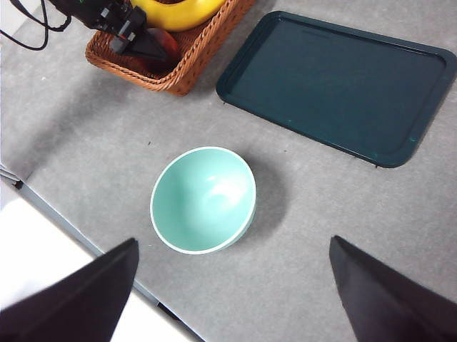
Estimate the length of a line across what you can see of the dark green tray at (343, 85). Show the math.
Real size ≈ 27.0 cm
Edge pixels: (246, 39), (433, 117)
Size in pixels = √((433 - 246)² + (117 - 39)²) = 203 px
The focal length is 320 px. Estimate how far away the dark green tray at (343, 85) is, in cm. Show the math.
Distance from the camera = focal length · real size / size in pixels = 320 · 27.0 / 203 = 42.6 cm
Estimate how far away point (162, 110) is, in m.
0.480
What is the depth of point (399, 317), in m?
0.079
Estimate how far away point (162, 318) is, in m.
0.358
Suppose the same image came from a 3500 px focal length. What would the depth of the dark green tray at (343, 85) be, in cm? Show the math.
Distance from the camera = focal length · real size / size in pixels = 3500 · 27.0 / 203 = 465.5 cm
